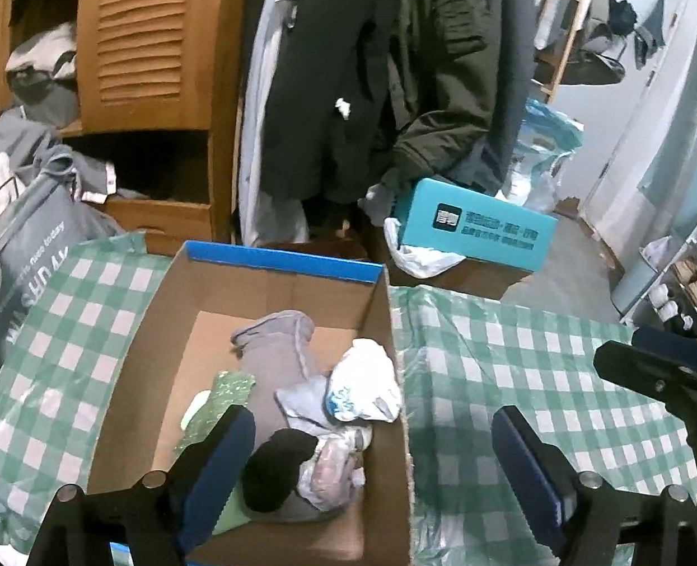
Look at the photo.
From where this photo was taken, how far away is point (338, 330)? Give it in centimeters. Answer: 43.2 cm.
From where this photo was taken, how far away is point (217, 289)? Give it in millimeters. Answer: 393 mm.
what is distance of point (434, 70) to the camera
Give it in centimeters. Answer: 56.0 cm.
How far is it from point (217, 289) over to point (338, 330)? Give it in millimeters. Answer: 160 mm.
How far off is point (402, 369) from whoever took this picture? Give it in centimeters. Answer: 39.4 cm.
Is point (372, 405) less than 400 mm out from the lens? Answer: Yes.
